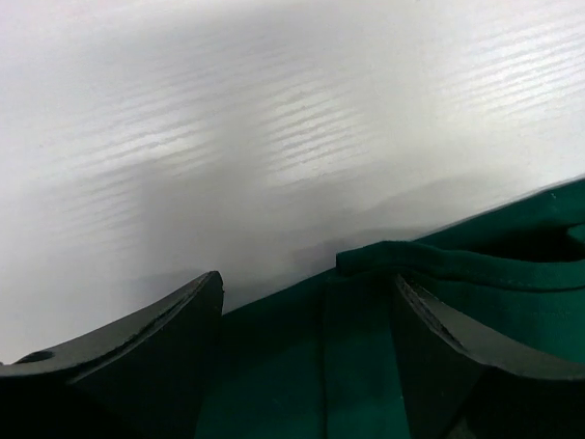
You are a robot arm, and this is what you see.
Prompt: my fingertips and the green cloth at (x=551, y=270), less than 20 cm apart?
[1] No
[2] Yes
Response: [2] Yes

